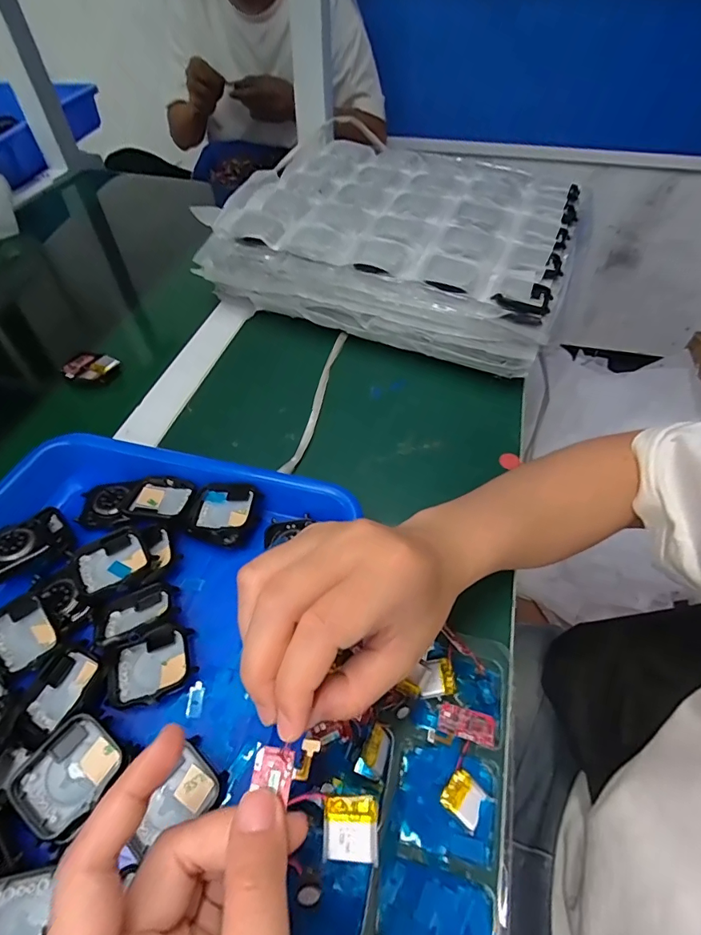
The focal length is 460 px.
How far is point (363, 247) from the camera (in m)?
0.447
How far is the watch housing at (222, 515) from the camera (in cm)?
30.5
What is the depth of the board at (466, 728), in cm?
24.8
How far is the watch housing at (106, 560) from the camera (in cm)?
27.8
